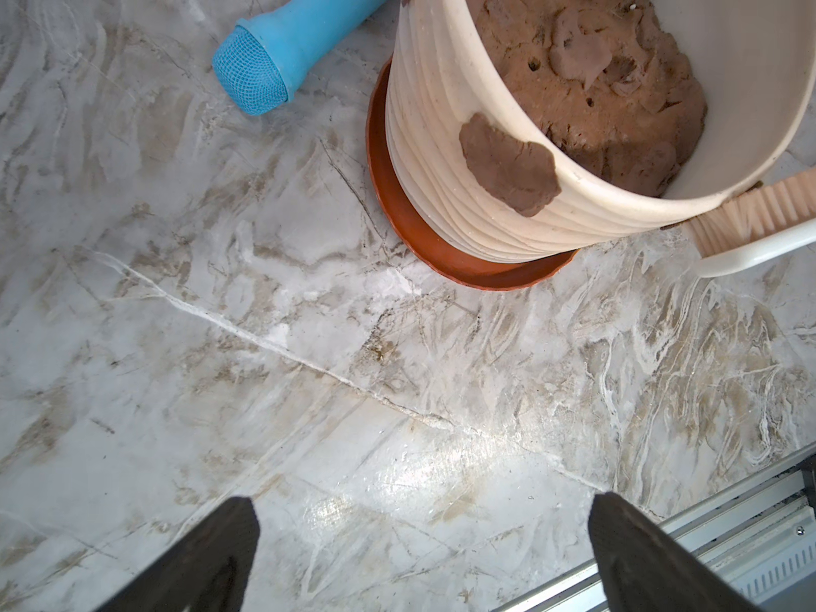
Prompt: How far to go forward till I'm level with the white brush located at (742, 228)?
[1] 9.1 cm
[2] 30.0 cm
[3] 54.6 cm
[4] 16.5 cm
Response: 1

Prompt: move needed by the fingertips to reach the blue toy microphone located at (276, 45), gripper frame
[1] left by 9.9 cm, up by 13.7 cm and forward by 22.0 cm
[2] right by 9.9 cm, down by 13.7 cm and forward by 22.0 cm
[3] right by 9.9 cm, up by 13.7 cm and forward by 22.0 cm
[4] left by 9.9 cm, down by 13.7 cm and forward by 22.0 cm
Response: 1

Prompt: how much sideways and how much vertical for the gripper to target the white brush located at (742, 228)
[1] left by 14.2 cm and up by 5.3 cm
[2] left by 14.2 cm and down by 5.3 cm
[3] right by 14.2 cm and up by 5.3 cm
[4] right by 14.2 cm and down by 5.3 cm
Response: 3

